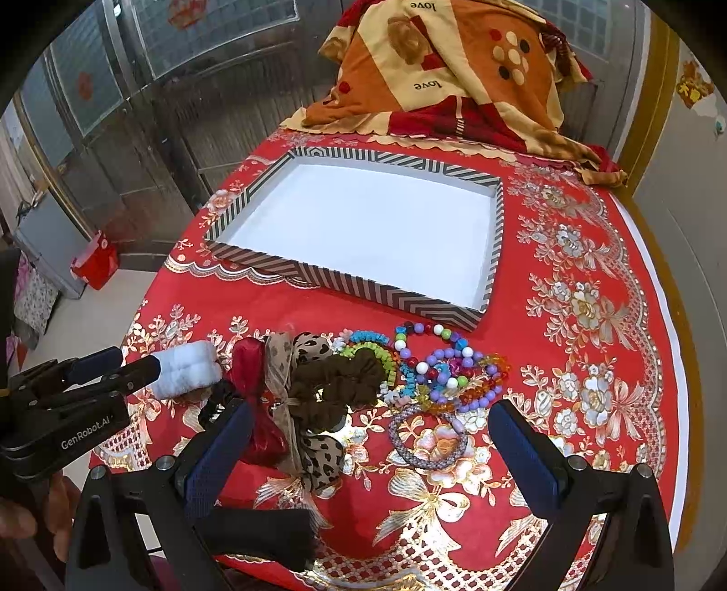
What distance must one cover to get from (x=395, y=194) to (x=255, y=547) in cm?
41.9

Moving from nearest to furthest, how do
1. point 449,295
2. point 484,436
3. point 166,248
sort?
point 484,436 < point 449,295 < point 166,248

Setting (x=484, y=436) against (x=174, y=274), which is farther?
(x=174, y=274)

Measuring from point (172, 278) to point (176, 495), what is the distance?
34.7 centimetres

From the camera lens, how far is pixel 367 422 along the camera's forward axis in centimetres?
20.9

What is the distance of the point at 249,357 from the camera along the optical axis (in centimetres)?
21.2

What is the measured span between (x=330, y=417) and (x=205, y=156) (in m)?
1.19

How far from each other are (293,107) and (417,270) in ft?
2.59

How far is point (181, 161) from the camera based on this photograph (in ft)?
3.14

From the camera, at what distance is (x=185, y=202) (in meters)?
1.08

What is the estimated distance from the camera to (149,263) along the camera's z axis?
1.57 meters

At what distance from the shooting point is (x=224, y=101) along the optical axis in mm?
721

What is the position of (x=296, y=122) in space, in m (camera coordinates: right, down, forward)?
(-0.156, -0.406, 0.554)

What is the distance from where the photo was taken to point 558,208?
13.67 inches

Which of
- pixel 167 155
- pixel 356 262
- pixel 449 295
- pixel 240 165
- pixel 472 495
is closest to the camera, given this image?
pixel 472 495

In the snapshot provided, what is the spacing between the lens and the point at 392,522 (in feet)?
0.53

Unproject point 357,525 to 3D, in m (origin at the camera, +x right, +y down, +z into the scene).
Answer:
(-0.005, 0.174, 0.162)

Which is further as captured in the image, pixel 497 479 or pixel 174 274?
pixel 174 274

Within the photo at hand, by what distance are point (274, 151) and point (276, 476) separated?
542 mm

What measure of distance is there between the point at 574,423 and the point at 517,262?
18.8 cm

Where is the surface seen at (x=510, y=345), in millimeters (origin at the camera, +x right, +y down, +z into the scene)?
(138, 45, 235)

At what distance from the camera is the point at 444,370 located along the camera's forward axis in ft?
0.71

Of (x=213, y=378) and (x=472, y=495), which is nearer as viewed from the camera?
(x=472, y=495)
